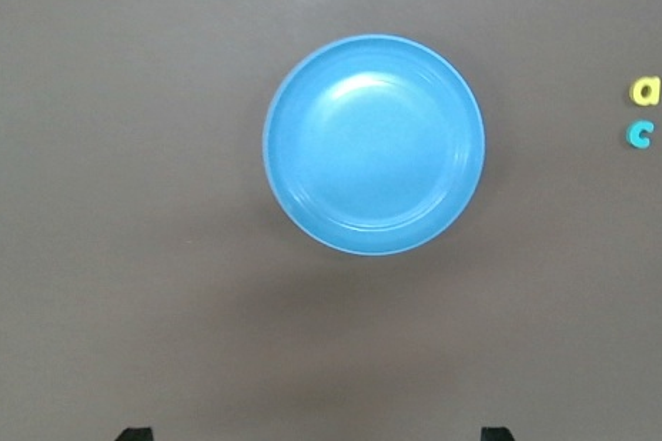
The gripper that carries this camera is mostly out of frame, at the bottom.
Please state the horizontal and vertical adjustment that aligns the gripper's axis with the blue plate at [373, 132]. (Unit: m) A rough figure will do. 0.03 meters right / 0.12 meters up
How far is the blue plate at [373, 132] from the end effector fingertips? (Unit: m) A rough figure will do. approximately 0.38 meters
